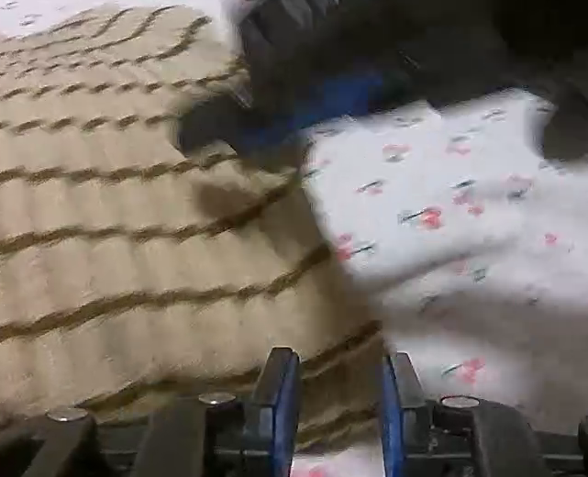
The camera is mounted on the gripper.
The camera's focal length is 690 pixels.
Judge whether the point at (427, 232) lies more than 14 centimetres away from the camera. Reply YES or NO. YES
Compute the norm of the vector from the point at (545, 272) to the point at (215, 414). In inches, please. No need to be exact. Best guess: 9 inches.
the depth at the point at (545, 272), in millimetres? Somewhere near 295 millimetres.
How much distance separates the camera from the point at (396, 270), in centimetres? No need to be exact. Depth: 29 centimetres.
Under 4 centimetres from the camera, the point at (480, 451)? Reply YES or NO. NO
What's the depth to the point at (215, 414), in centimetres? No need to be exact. 10 centimetres or so.
